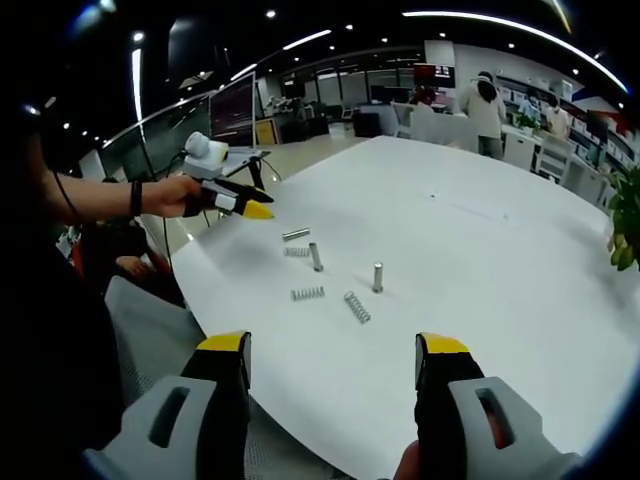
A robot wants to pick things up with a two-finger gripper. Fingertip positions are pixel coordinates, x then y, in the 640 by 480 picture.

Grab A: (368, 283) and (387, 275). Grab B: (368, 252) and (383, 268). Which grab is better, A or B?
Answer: A

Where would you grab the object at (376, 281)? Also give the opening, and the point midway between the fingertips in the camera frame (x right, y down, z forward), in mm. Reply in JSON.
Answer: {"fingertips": [[360, 278], [395, 278]], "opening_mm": 54, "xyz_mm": [73, 51, 303]}

